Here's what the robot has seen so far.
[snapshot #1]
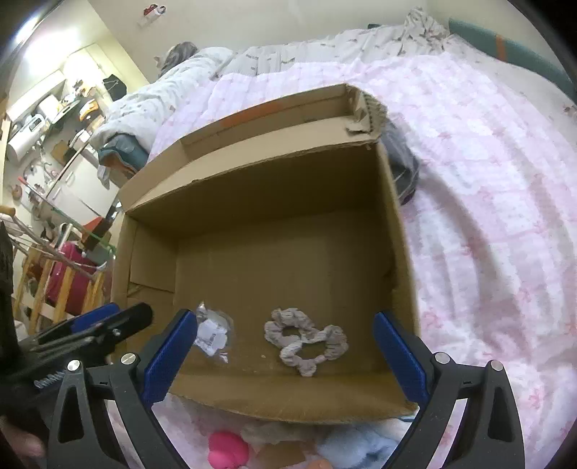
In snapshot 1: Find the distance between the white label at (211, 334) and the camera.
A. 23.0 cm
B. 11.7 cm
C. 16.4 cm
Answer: A
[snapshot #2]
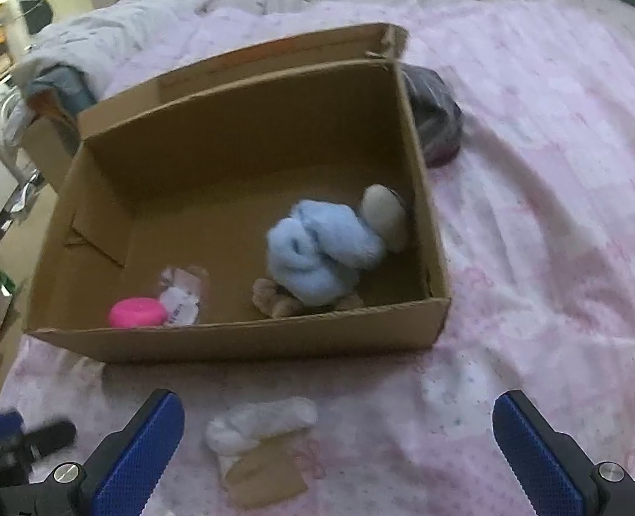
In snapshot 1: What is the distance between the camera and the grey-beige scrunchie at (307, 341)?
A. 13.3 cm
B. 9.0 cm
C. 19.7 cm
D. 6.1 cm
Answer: C
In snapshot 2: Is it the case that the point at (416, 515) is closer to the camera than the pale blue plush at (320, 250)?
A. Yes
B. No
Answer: A
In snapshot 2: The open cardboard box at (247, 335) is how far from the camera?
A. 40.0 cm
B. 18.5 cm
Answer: B
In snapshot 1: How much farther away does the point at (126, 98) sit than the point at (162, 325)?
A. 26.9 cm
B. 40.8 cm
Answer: A
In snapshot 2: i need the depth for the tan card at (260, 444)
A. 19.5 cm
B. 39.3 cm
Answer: A
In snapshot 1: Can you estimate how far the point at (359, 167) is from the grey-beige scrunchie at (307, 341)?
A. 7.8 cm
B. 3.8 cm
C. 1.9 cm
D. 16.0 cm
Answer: D
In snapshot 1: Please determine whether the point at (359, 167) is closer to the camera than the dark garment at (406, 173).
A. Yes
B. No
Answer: A
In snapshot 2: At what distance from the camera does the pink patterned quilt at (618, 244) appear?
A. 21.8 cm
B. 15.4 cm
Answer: A
